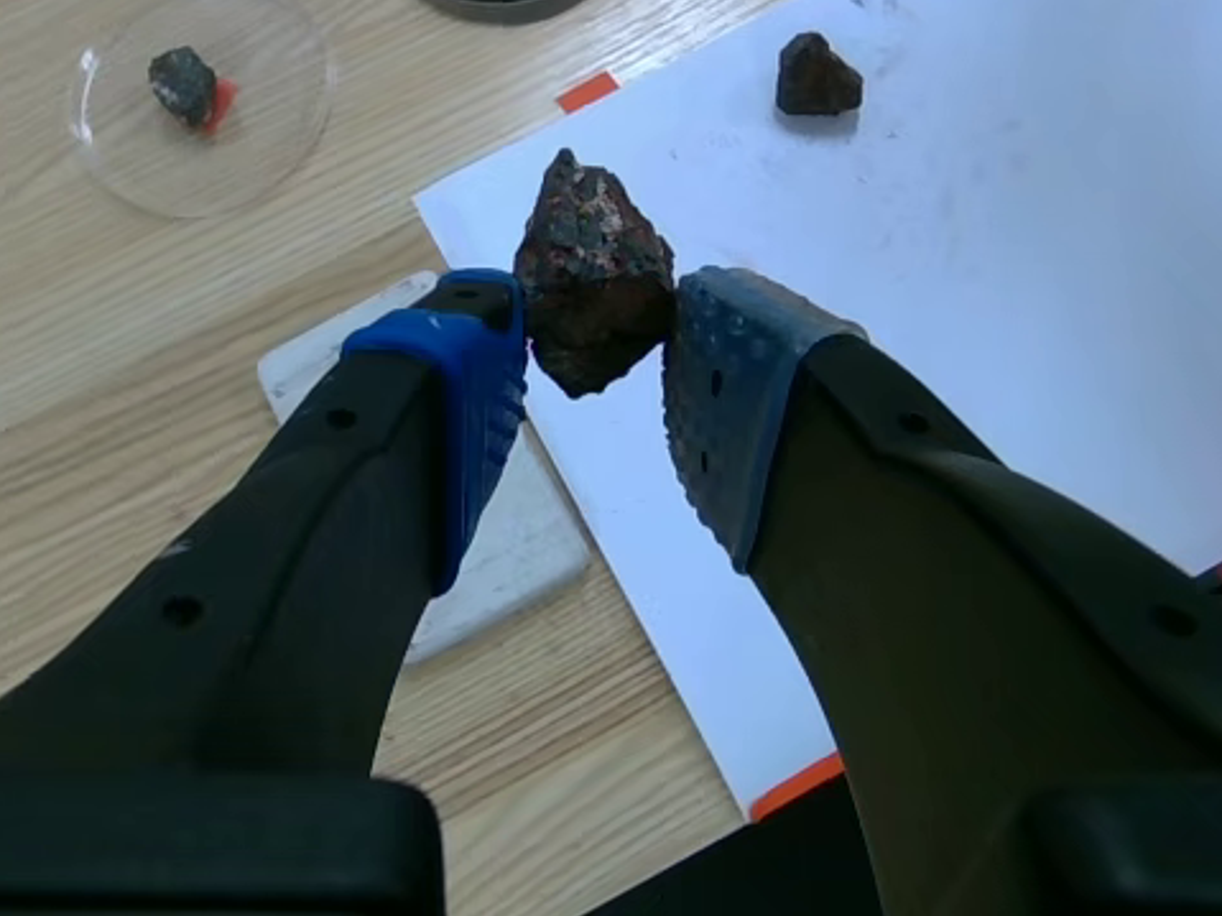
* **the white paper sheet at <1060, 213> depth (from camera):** 29.7 cm.
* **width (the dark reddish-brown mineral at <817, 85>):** 2.4 cm.
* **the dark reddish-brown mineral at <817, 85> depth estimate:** 30.2 cm.
